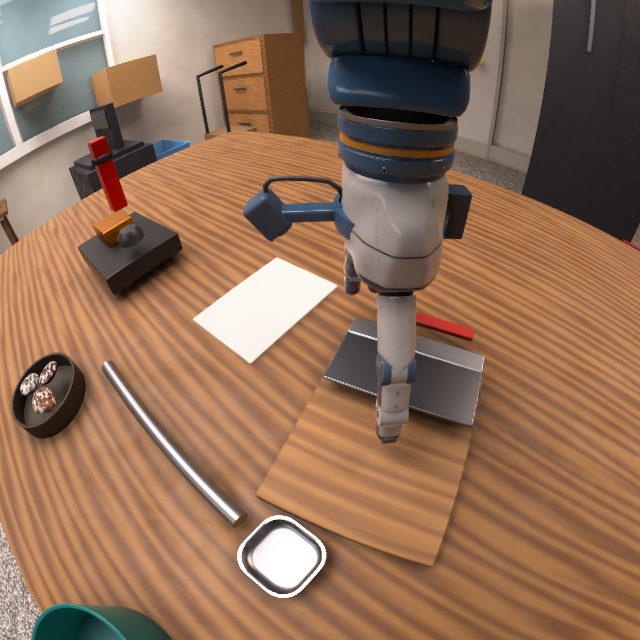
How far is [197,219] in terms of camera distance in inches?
20.82

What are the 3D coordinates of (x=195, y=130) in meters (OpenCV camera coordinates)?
(-1.327, -2.019, 2.965)

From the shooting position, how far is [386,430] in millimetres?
206

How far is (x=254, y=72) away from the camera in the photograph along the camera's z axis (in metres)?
2.391

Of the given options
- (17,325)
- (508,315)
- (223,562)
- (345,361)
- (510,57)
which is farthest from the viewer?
(510,57)

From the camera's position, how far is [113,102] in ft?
5.944

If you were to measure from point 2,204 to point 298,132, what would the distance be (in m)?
2.751

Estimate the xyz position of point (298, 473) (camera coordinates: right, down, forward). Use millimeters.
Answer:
(-16, 115, 230)

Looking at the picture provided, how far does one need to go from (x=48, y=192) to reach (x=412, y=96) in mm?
3252

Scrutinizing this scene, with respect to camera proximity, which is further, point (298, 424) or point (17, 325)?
point (17, 325)

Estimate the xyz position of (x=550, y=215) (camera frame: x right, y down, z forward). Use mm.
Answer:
(450, -204, 516)

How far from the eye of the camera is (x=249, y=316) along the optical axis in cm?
35.4

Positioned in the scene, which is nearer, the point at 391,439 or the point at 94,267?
the point at 391,439

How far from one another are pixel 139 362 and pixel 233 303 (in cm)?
12.6

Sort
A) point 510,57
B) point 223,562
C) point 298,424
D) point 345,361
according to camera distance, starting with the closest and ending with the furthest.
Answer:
1. point 223,562
2. point 298,424
3. point 345,361
4. point 510,57

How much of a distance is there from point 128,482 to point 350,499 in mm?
186

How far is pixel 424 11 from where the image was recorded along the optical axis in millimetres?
78

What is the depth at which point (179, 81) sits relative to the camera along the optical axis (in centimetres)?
250.1

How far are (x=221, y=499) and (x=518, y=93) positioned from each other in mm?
3758

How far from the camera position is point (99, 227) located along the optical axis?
402 millimetres

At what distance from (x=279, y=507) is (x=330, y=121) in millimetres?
4609

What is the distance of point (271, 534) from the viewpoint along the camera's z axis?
0.202 m

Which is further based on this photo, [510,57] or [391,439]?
[510,57]
